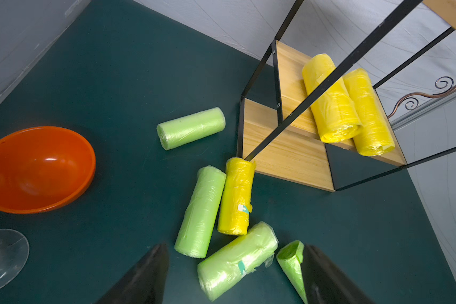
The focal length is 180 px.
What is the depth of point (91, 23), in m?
0.417
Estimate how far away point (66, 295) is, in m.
0.229
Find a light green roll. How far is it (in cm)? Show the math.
Position in the image: (236, 261)
Edges: (201, 286), (275, 235)
Size in pixels = √((275 - 201)² + (286 - 235)²) = 90 px
Actual size ≈ 14.0 cm
Depth = focal length · actual size / size in pixels = 180 · 14.0 / 90 = 28.0 cm
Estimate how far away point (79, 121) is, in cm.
32.0
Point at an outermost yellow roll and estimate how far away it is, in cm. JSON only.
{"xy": [374, 142], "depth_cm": 26.3}
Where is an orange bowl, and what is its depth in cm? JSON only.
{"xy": [39, 164], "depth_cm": 25.5}
